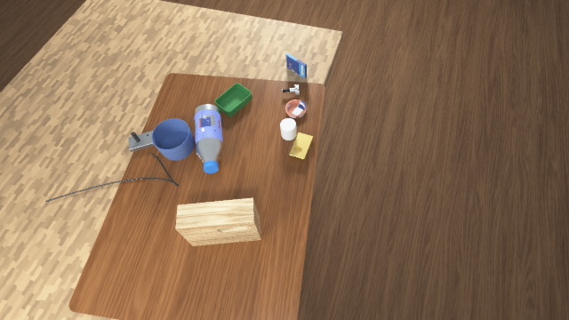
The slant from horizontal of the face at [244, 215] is 0°.
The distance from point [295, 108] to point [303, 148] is 121 mm.
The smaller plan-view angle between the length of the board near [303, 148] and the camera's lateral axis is 69°.
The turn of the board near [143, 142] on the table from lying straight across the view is 17°.
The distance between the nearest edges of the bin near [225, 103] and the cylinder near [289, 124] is 120 mm.
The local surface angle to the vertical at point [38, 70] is 90°.
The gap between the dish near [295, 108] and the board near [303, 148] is 47 mm.
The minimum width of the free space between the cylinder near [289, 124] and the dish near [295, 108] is 27 mm.
